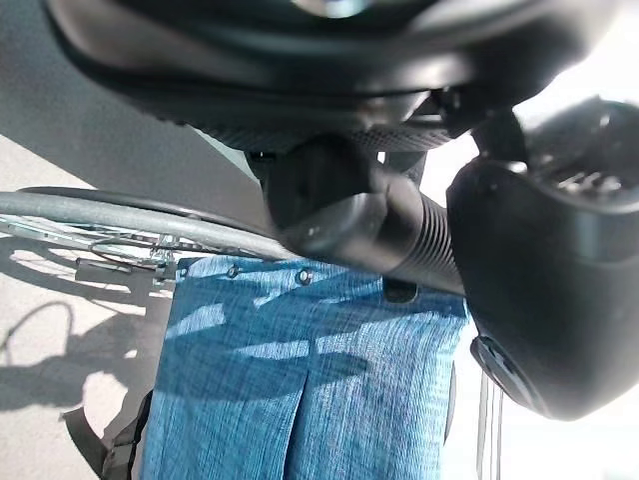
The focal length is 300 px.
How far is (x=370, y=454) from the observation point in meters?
0.171

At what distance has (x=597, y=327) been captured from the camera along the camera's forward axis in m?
0.063

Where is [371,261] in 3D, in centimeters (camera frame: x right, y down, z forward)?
(1.1, 0.3, 8.6)

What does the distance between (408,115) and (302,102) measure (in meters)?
0.022

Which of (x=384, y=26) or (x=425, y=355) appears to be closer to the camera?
(x=384, y=26)

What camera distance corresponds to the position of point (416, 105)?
60 millimetres

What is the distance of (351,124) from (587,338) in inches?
2.66

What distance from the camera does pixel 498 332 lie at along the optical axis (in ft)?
0.259

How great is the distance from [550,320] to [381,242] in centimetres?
4.1

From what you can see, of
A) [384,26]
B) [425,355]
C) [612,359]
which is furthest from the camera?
[425,355]

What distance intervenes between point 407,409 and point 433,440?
0.019 meters

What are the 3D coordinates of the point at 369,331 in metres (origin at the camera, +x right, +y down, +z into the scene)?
(0.023, 0.052, 0.197)

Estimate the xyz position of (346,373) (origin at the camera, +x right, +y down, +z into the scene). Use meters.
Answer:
(0.008, 0.079, 0.196)

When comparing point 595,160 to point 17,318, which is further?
point 17,318

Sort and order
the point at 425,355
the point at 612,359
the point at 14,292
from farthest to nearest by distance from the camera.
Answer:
the point at 14,292, the point at 425,355, the point at 612,359

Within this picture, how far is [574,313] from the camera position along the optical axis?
64mm

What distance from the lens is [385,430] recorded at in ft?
0.558

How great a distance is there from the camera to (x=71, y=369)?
558mm

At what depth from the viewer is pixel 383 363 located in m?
0.183

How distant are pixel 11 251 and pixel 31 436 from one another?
1.049 feet

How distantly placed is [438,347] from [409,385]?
0.027 metres

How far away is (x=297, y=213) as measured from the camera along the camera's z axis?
0.230 ft

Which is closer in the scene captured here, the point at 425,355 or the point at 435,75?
the point at 435,75
